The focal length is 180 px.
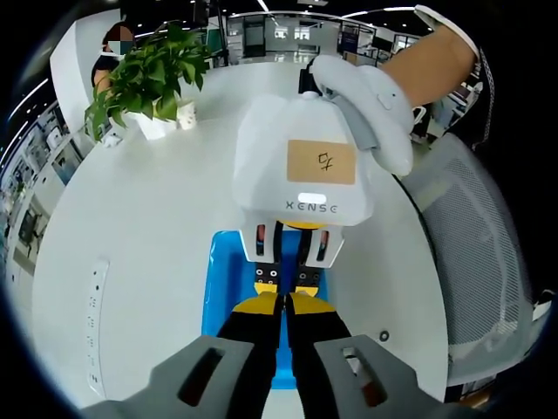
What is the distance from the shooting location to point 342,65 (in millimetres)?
53

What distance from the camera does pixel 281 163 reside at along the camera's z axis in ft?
0.214

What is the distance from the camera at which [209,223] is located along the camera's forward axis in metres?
0.267

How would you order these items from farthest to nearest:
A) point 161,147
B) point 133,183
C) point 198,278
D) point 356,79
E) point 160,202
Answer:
point 161,147, point 133,183, point 160,202, point 198,278, point 356,79

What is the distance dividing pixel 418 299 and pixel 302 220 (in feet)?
0.848

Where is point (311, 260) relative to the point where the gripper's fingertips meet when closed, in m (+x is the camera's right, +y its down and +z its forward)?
(0.021, -0.017, 0.033)

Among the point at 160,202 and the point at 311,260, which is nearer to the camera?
the point at 311,260

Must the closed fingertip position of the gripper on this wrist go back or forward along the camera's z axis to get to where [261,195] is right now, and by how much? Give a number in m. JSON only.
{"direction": "back", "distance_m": 0.046}

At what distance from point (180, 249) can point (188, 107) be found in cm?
38.9

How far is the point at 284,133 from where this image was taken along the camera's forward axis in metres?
0.065

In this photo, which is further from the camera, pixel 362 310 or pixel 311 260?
pixel 362 310

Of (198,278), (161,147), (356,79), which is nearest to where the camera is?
(356,79)

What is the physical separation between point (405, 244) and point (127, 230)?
48.8cm

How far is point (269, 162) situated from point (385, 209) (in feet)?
0.944

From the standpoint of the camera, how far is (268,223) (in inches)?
5.56

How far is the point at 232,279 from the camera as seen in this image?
0.214 m

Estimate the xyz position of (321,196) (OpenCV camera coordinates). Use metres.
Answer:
(0.014, -0.005, 0.064)

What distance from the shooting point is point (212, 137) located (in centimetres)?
41.3

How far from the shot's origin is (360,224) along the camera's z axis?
268 millimetres

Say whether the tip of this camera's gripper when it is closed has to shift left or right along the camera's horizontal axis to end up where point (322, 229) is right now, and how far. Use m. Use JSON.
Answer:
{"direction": "right", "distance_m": 0.028}

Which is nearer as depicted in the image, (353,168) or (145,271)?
(353,168)

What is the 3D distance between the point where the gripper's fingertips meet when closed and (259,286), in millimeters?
48

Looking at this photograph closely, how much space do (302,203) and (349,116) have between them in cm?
4.0

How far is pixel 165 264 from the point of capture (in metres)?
0.223

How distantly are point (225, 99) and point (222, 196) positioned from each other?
0.509 m

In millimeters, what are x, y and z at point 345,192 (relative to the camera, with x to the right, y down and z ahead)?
(23, -7, 64)

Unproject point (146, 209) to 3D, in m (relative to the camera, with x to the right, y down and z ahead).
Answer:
(-0.260, -0.001, 0.281)
